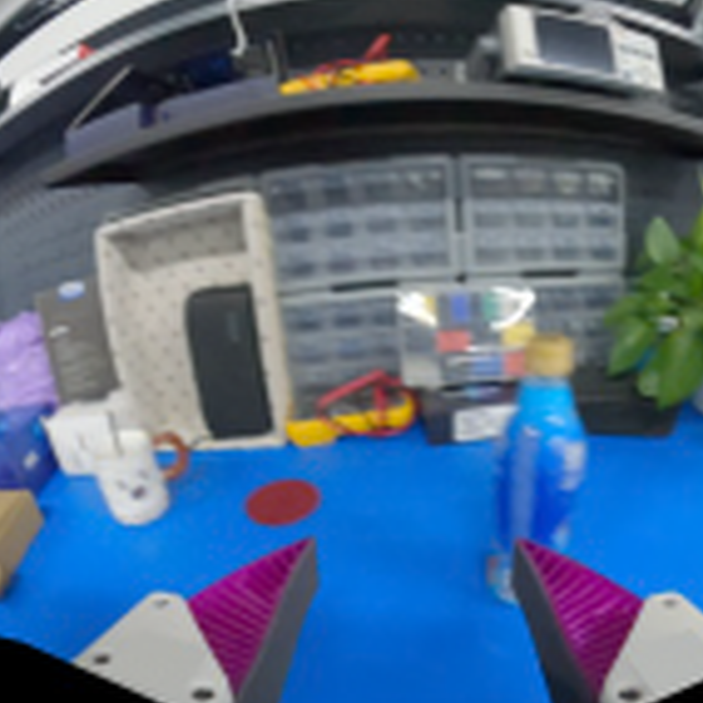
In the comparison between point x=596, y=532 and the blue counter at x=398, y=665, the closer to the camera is the blue counter at x=398, y=665.
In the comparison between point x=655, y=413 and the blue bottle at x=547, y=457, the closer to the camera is the blue bottle at x=547, y=457.
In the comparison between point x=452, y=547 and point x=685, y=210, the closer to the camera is point x=452, y=547.
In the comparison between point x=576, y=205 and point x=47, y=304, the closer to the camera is point x=47, y=304.
